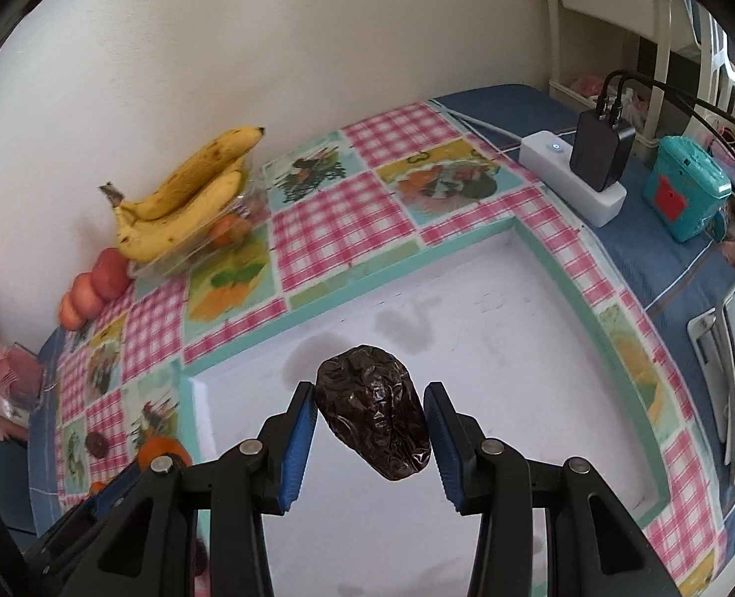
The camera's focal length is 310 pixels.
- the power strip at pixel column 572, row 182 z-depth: 8.5 in
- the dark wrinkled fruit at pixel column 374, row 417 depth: 3.8 in
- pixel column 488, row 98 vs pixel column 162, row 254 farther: pixel column 488, row 98
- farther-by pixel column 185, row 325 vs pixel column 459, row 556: 5.7 in
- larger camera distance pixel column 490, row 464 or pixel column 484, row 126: pixel column 484, row 126
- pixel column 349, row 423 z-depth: 3.9 in
